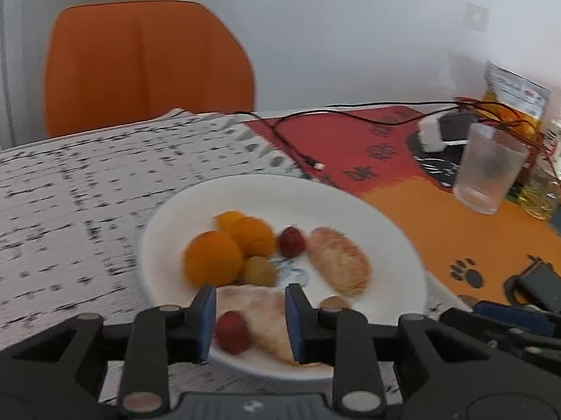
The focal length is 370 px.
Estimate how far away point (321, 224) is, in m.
0.326
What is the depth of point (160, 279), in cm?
23.0
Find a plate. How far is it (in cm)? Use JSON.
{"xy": [285, 201], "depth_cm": 33.5}
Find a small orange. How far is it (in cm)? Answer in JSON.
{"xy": [212, 257], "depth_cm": 24.5}
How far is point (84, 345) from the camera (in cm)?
7.7
